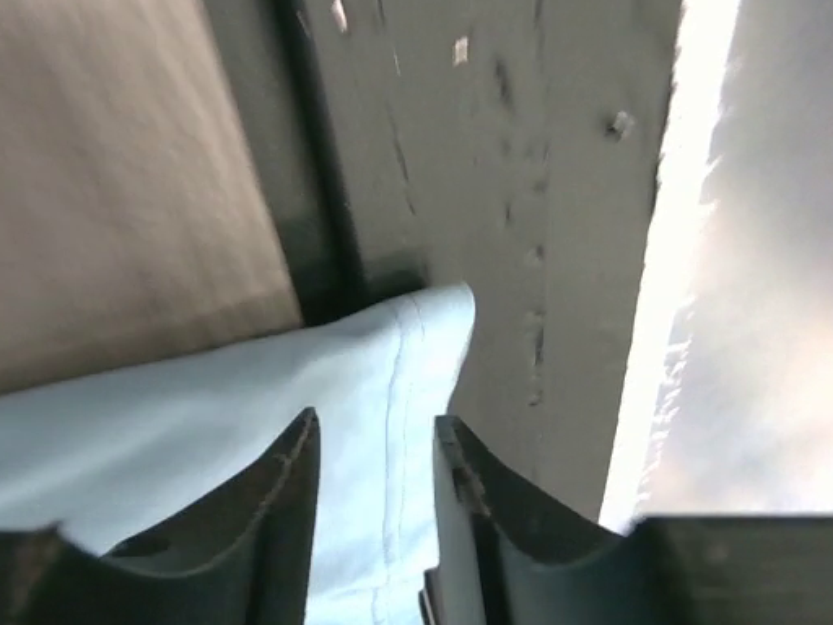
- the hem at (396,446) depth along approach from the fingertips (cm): 3.0
